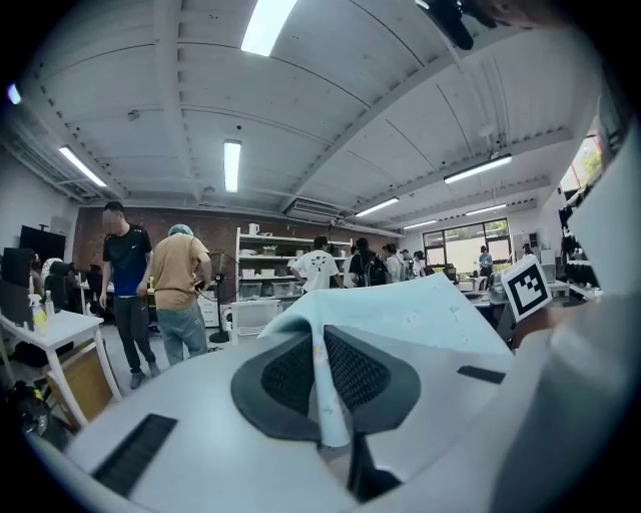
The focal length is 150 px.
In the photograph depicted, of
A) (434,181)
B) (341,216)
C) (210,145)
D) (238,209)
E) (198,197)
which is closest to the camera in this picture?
(210,145)

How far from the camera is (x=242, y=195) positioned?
126.78 inches

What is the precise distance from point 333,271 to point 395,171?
2.224 m

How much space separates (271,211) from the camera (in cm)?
379.8

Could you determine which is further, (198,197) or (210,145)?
(198,197)

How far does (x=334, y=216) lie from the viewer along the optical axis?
13.635 feet

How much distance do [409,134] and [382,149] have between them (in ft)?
1.527

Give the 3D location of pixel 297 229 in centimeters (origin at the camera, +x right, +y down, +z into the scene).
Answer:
(-59.5, -69.1, 416.9)

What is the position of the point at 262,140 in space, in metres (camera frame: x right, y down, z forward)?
(-0.772, -1.565, 1.721)

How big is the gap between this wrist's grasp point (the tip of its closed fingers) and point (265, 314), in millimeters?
1516

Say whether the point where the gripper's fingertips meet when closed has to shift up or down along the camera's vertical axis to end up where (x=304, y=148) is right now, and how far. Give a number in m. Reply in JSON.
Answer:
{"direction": "up", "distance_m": 1.617}

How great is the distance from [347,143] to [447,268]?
634.0 cm

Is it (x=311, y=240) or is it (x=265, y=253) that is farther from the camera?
(x=311, y=240)

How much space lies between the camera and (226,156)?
4.785ft

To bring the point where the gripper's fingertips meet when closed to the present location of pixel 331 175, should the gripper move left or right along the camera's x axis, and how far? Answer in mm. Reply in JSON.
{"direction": "right", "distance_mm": 215}

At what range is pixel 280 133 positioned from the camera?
1.639 metres

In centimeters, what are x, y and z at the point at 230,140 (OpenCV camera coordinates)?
(-95.4, -123.2, 126.9)

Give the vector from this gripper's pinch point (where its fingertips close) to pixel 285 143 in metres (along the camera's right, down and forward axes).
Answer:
(-0.477, -1.618, 1.722)

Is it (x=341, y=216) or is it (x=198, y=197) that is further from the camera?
(x=341, y=216)

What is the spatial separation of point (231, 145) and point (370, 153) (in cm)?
194.3

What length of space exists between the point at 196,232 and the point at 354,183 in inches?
143.48

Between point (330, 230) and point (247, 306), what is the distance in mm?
3631

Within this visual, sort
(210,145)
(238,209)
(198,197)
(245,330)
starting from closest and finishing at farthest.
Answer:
1. (245,330)
2. (210,145)
3. (198,197)
4. (238,209)

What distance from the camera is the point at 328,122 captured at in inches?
59.25

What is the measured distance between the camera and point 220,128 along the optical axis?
1.371 metres

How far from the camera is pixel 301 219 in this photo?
4.258 metres

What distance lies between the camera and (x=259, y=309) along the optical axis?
1366mm
